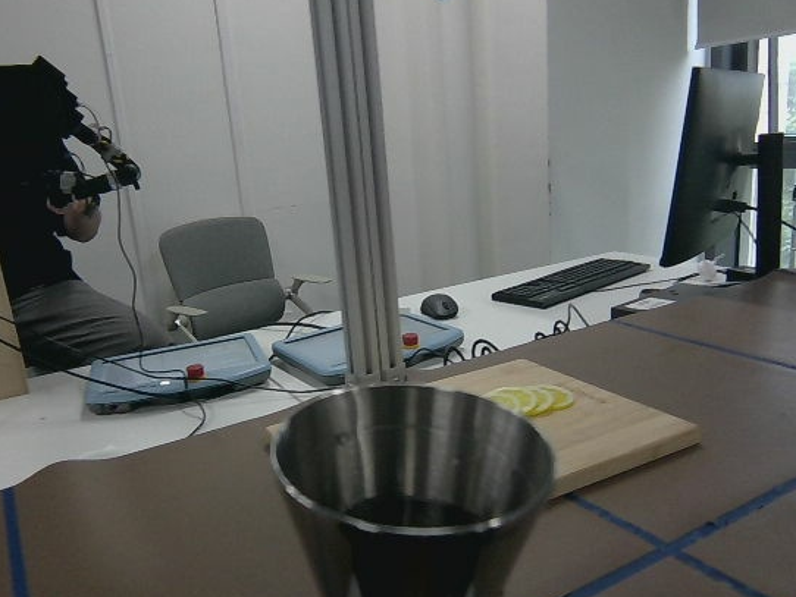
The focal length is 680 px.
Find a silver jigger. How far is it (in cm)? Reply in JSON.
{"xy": [394, 572], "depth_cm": 15.3}
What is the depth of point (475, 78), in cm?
270.3
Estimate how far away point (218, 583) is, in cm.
47.9
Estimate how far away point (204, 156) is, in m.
2.581
